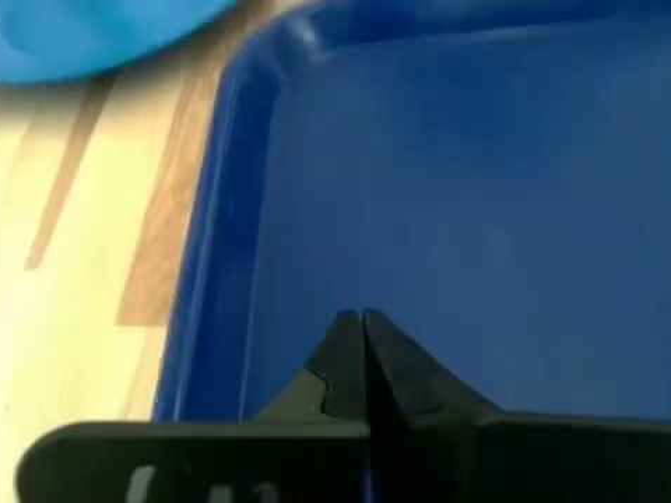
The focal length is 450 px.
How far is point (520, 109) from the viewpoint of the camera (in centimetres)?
20.0

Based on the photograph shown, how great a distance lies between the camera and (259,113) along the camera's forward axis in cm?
20.3

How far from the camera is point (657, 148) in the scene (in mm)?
183

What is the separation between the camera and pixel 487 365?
149 mm

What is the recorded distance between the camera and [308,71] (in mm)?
225

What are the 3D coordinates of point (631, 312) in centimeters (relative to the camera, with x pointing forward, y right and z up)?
(15.3, 9.5, -2.0)

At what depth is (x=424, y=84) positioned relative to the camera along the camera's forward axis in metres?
0.213

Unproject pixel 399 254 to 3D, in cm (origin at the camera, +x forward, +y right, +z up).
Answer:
(17.2, 2.3, -0.1)

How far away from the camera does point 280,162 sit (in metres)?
0.199

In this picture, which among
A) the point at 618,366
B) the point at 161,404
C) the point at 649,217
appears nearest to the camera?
the point at 161,404

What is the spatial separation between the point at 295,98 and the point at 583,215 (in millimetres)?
133

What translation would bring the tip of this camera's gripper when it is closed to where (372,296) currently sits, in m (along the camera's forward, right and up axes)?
(0.055, 0.010, 0.004)

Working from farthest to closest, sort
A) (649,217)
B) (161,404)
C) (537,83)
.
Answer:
(537,83) > (649,217) > (161,404)

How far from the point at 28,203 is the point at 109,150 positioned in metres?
0.045

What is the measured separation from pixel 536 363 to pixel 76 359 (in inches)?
6.34

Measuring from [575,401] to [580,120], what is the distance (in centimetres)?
11.5

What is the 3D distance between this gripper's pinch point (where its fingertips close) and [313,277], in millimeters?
63

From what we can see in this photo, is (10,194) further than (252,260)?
Yes

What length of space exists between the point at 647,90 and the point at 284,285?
171mm

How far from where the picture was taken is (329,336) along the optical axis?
0.293 feet

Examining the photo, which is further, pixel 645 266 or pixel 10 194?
pixel 10 194

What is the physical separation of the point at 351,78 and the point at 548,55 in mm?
90

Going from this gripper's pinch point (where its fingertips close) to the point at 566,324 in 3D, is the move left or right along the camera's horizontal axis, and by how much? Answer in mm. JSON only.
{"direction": "right", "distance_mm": 72}

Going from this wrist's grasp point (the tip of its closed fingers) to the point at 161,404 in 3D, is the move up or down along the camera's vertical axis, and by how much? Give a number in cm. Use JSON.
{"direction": "down", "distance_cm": 2.3}

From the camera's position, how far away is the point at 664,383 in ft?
0.464

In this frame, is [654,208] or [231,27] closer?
[654,208]

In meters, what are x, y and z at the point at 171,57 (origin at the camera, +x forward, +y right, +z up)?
(0.244, -0.090, 0.106)
